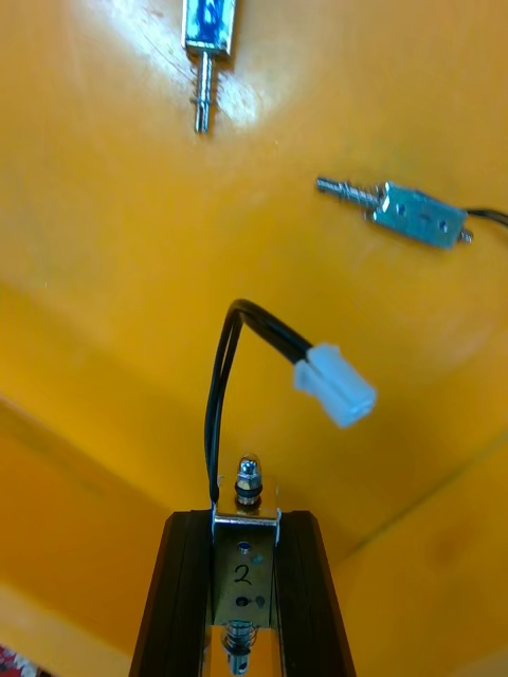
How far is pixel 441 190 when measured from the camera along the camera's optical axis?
151 mm

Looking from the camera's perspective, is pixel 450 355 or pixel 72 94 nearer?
pixel 72 94

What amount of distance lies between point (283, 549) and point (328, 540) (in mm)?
141

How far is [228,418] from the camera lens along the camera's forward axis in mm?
190

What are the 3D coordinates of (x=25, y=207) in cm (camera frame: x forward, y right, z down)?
(16.2, -8.6, -4.7)

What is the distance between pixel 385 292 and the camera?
0.543 ft

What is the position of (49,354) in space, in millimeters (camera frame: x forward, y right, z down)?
(184, -87, 12)

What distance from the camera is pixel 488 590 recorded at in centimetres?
15.0

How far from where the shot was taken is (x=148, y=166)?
154mm

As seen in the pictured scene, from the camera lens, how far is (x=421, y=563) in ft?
0.590

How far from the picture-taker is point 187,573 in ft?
0.263

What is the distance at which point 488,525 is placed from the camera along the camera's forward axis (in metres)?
0.166

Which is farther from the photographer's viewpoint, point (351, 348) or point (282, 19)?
point (351, 348)

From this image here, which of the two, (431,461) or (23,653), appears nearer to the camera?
(23,653)

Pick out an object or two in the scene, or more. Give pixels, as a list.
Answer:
- white plug (334, 388)

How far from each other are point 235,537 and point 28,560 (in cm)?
10.9

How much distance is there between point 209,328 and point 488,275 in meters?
0.113

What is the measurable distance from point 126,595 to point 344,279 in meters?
0.155
